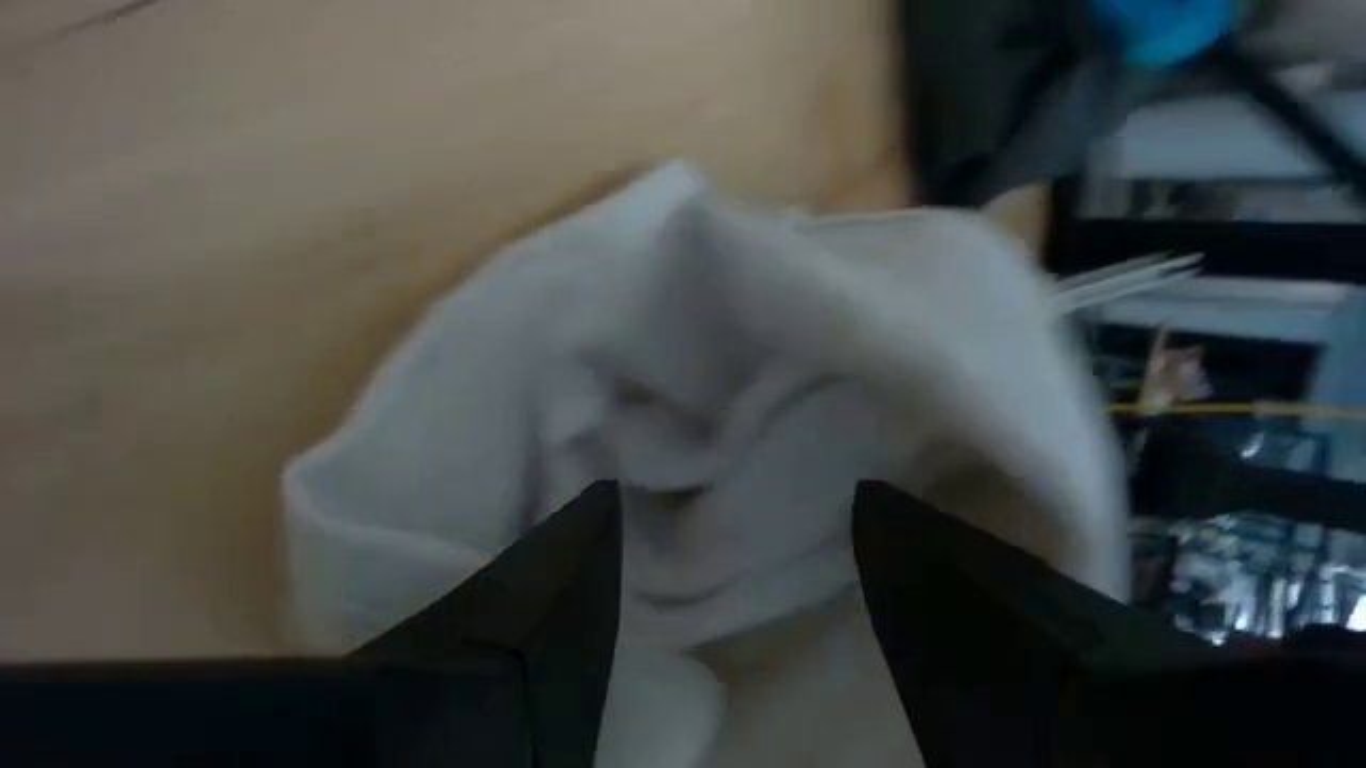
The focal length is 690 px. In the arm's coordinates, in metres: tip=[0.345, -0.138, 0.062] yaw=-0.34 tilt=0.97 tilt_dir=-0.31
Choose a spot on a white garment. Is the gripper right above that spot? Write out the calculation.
White garment: at (713, 385)
Where the gripper would land: (512, 434)
Gap right in the picture: about 0.040 m
Gap up in the picture: about 0.004 m
Picture right, in the arm's axes = (cos(yaw), sin(yaw)) = (cos(-0.34), sin(-0.34)) = (0.943, -0.333)
Picture up, in the arm's axes = (-sin(yaw), cos(yaw)) = (0.333, 0.943)
Move = gap right * picture right + gap up * picture up = 0.040 * (0.943, -0.333) + 0.004 * (0.333, 0.943) = (0.039, -0.010) m
Target = tip + move = (0.345, -0.138) + (0.039, -0.010) = (0.384, -0.148) m
Length of the move = sqrt(0.039^2 + (-0.010)^2) = 0.040 m
Lined up (within 0.02 m)? 0.040 >= 0.02, so no
